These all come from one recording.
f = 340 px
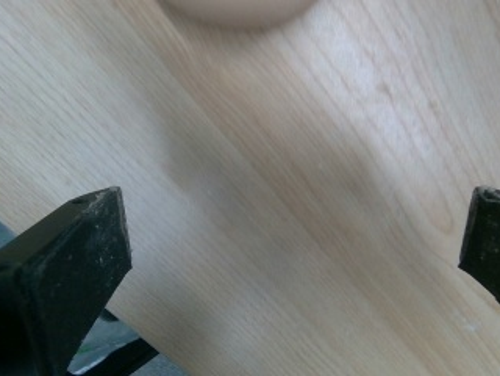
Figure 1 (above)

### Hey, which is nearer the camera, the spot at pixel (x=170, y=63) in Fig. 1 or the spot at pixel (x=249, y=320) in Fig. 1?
the spot at pixel (x=170, y=63) in Fig. 1

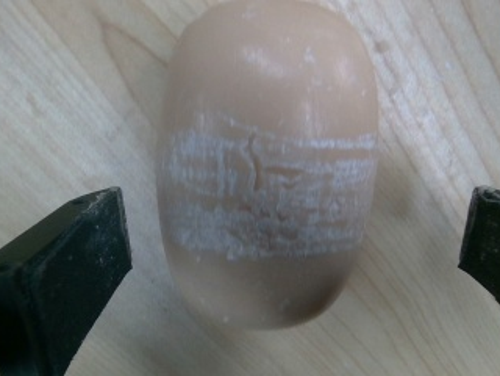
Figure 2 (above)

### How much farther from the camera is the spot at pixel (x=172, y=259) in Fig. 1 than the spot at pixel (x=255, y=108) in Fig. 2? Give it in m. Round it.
0.06 meters

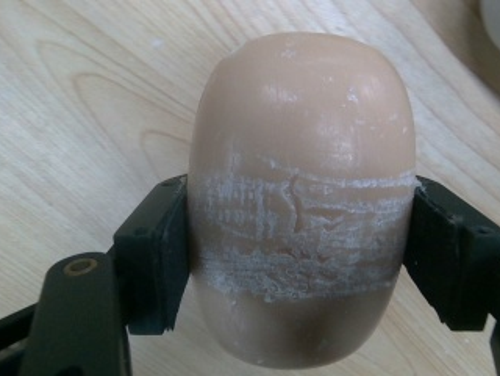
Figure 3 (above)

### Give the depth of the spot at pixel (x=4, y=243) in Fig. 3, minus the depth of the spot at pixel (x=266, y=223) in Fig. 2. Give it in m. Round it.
0.07 meters

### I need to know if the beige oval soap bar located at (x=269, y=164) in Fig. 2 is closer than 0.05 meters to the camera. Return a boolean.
false

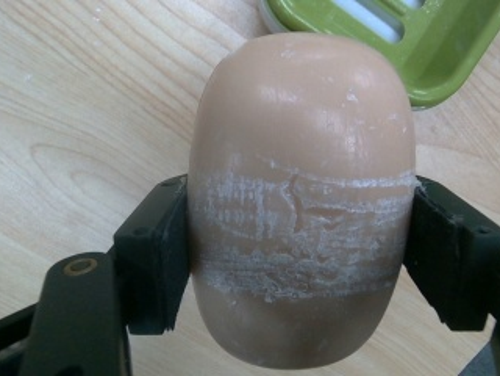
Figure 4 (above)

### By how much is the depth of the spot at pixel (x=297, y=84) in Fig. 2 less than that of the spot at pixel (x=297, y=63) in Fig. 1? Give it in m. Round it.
0.04 meters

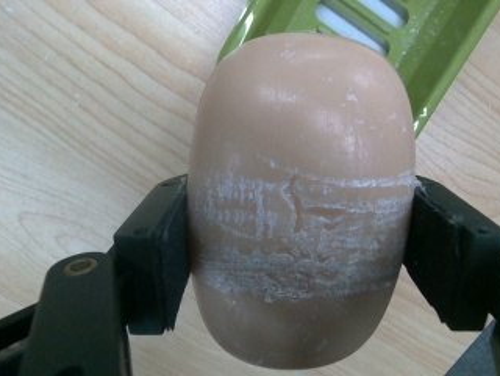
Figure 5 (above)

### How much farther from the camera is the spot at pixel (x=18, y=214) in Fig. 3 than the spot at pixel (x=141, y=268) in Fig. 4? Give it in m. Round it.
0.07 meters

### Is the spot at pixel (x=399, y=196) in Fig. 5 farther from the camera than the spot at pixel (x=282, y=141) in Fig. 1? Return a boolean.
false

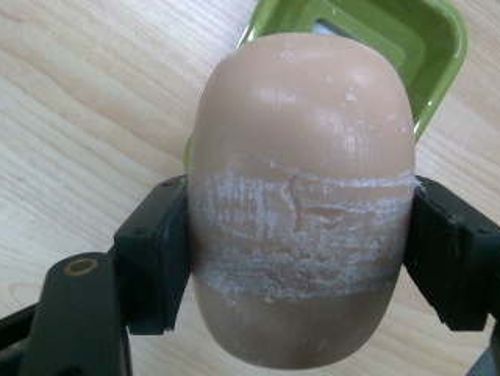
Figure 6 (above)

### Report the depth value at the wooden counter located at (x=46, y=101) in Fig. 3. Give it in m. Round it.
roughly 0.13 meters

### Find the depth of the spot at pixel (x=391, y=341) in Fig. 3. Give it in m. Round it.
roughly 0.15 meters

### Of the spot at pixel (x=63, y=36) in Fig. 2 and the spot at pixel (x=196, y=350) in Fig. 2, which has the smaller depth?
the spot at pixel (x=63, y=36) in Fig. 2

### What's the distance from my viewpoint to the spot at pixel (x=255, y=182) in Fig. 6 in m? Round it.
roughly 0.07 meters

